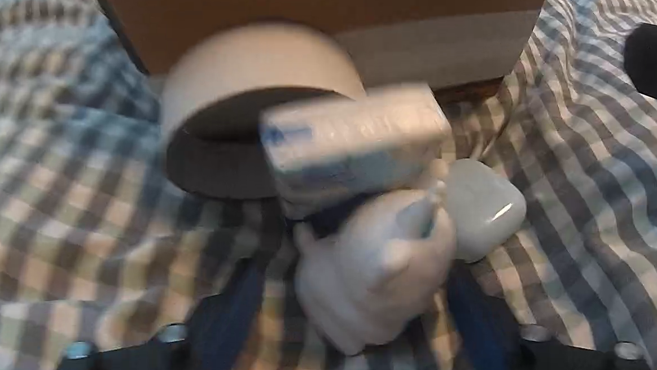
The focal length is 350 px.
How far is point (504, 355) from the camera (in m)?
0.069
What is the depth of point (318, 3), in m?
0.108
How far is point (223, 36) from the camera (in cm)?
10.5
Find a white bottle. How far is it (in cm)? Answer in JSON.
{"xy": [377, 270], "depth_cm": 9.1}
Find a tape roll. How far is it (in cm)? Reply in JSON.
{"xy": [253, 83], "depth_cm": 9.6}
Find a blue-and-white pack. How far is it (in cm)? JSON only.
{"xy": [354, 143], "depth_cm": 9.3}
